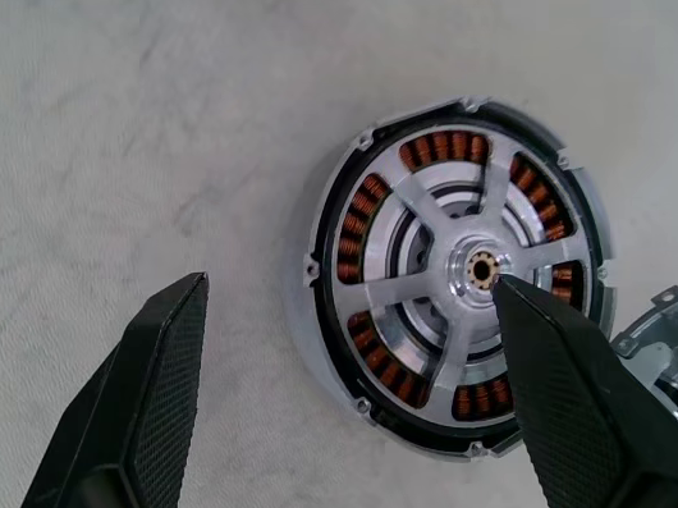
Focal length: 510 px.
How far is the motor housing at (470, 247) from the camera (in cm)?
13.9
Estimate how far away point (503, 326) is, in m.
0.100
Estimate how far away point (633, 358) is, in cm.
13.0
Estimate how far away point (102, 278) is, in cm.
13.5
